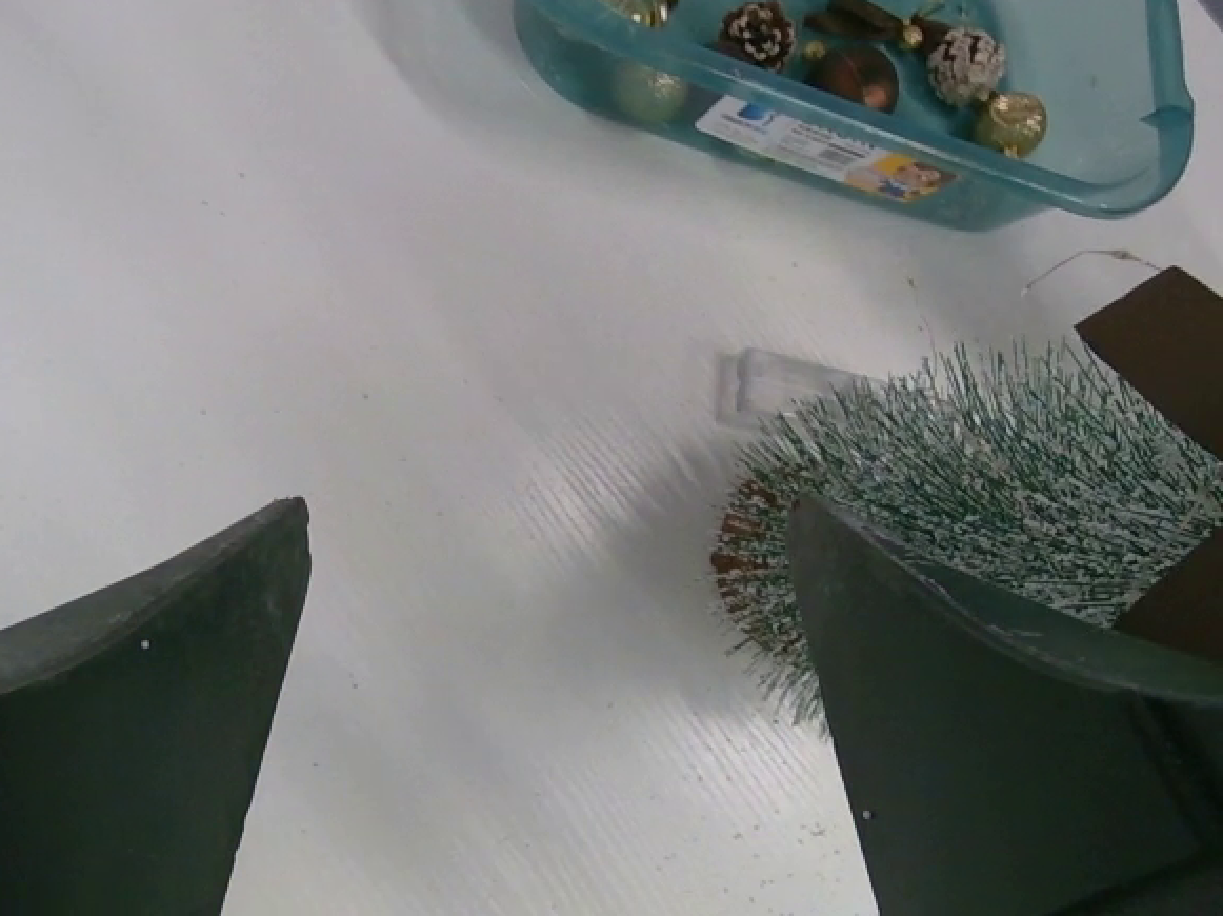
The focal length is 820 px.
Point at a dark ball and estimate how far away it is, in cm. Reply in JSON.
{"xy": [859, 74], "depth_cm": 41.2}
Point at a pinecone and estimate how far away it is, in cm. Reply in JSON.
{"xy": [756, 32], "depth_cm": 41.2}
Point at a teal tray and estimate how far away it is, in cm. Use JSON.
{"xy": [1085, 20], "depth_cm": 47.3}
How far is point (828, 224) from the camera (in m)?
0.44
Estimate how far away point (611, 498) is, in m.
0.36
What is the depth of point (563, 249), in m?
0.39
